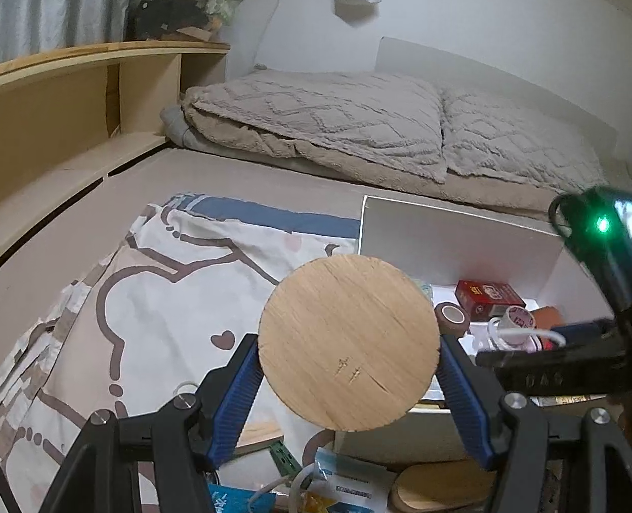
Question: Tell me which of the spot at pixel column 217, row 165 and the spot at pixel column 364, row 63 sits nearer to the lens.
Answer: spot at pixel column 217, row 165

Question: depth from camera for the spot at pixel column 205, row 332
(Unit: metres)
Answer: 0.302

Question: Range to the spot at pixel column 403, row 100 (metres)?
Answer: 0.784

